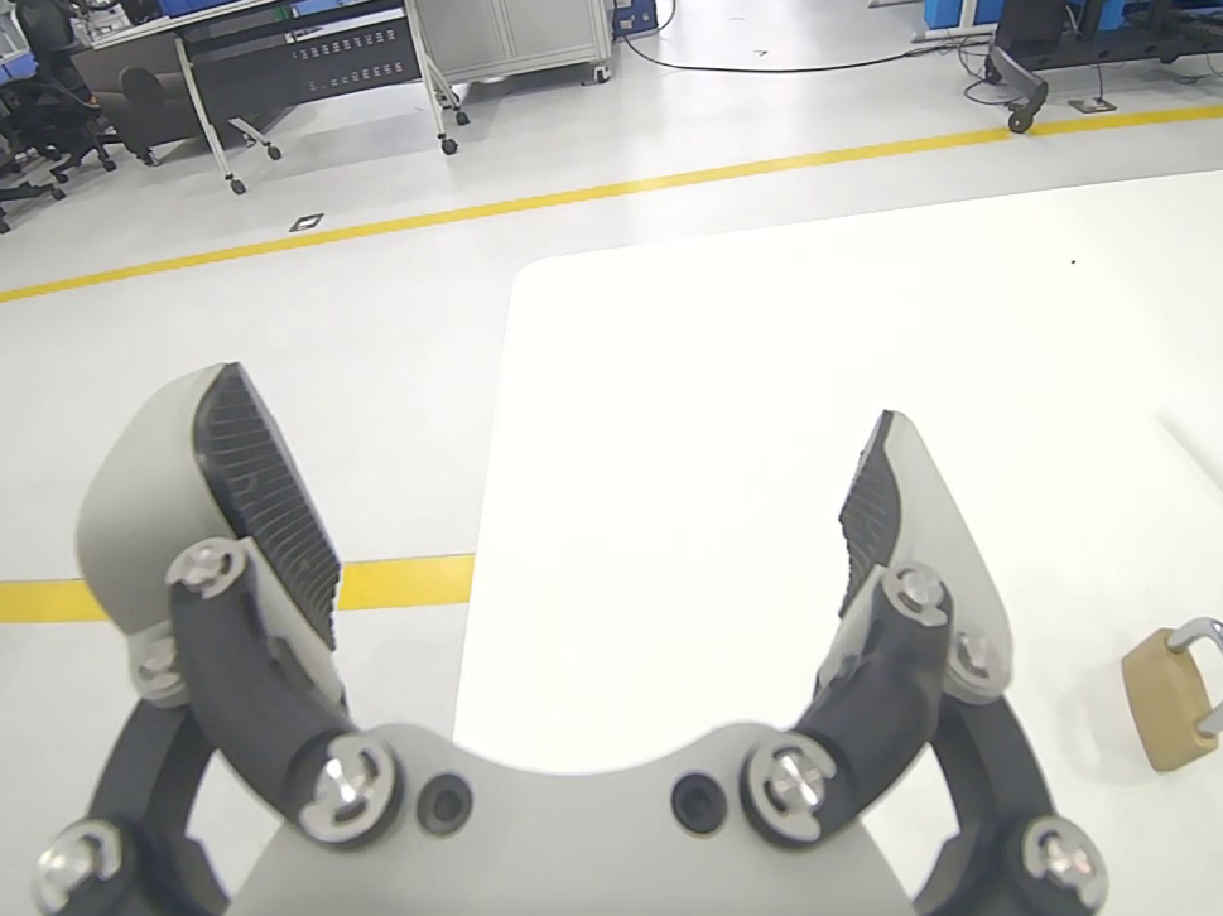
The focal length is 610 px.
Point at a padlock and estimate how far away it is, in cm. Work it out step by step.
Location: (1174, 717)
Endpoints: (1171, 628), (1212, 750)
Apparent size = sqrt((1212 - 1171)**2 + (750 - 628)**2) = 129 px
True size ~ 4.2 cm
Distance = focal length * true size / apparent size = 610 * 4.2 / 129 = 19.9 cm
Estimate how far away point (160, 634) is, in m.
0.082
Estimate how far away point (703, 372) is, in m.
0.390
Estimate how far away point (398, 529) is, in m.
1.128
